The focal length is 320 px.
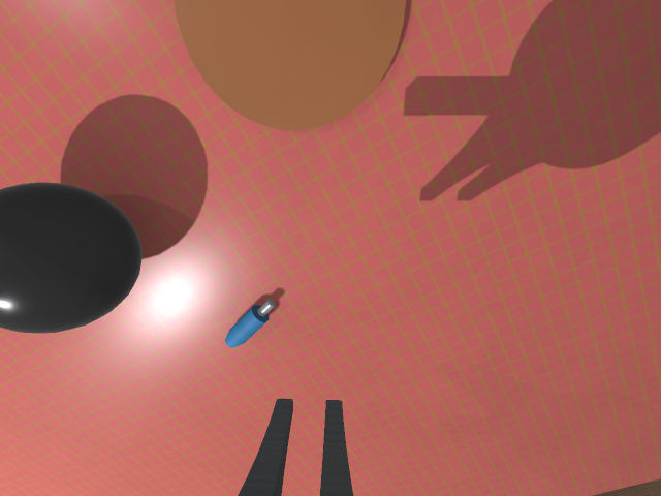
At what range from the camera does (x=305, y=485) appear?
261mm

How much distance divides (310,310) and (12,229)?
0.445ft

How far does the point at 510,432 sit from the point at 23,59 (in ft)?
1.169

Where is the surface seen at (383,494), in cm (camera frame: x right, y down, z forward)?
(4.4, 20.5, 26.3)

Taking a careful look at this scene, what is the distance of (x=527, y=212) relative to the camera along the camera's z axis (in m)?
0.162

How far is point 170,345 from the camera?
20.6 cm

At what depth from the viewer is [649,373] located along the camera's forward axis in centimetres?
20.3

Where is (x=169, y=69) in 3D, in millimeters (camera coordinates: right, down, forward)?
(-72, -80, 141)

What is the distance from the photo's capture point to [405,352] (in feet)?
0.662

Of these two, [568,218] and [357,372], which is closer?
[568,218]

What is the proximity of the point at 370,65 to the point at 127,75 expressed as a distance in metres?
0.109

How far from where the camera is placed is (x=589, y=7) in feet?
0.419

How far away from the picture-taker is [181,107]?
0.484ft

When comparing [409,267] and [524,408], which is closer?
[409,267]

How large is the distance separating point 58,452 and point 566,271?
0.389 m

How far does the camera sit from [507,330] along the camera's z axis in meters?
0.192

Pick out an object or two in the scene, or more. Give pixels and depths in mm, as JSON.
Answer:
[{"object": "ball", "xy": [62, 257], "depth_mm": 119}, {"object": "plug", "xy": [249, 323], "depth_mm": 182}, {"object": "coaster", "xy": [291, 55], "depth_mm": 134}]
